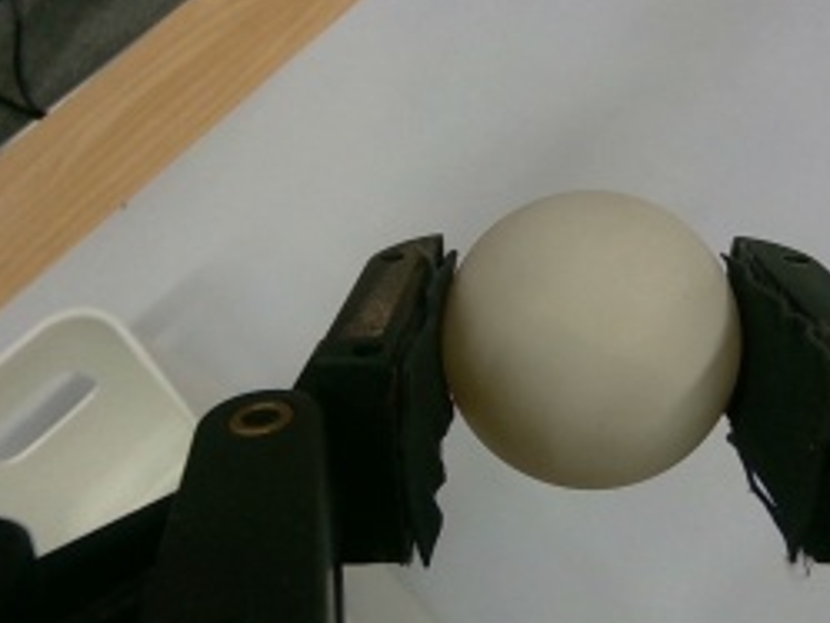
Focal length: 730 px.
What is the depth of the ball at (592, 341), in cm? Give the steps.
True size ≈ 3.8 cm
Opposite edges: (445, 341), (738, 341)
Size in the image = 738 − 445 = 293 px
Distance = focal length × true size ÷ size in the image = 730 × 3.8 ÷ 293 = 9.5 cm
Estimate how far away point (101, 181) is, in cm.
37.8
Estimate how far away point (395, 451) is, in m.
0.077
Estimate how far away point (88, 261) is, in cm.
33.6
